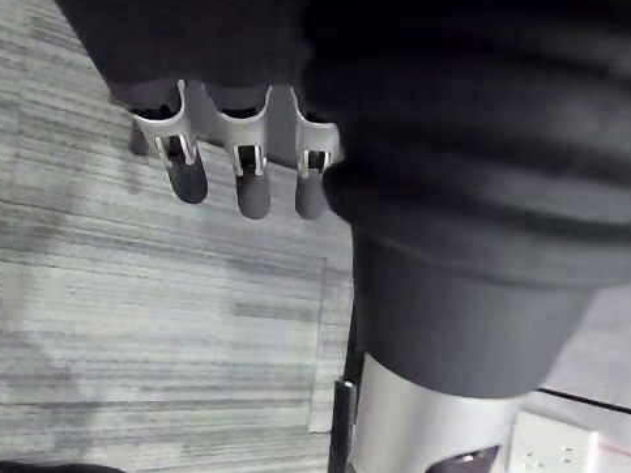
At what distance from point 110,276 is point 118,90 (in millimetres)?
549

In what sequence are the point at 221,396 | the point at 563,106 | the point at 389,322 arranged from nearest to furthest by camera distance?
the point at 563,106
the point at 389,322
the point at 221,396

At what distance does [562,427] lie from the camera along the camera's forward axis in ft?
1.448

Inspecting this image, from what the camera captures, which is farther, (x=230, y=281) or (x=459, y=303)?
(x=230, y=281)

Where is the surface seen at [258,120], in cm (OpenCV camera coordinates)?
(-2.0, -4.1, 14.5)

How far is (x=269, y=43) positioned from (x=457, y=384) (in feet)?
0.217

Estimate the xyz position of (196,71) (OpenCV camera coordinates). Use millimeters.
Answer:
(-24, -33, 84)

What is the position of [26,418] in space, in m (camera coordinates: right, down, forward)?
(-0.382, 0.242, 0.517)

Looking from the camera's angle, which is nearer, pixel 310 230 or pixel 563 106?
pixel 563 106

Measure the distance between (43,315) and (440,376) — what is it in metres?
0.614

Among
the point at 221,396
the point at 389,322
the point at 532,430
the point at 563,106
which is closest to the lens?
the point at 563,106

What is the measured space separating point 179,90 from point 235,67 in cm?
4.8

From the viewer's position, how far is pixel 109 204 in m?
0.585

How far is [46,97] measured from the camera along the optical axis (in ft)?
1.811

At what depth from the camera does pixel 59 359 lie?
0.541 meters

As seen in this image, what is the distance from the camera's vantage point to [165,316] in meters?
0.615

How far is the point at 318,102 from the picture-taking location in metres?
0.063

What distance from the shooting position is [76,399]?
1.795 feet

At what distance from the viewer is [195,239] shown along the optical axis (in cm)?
64.7

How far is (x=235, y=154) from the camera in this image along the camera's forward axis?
0.172m

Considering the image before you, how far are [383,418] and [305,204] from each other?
119 mm

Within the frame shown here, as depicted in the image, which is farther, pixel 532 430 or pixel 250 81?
pixel 532 430

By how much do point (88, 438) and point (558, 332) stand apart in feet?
2.184
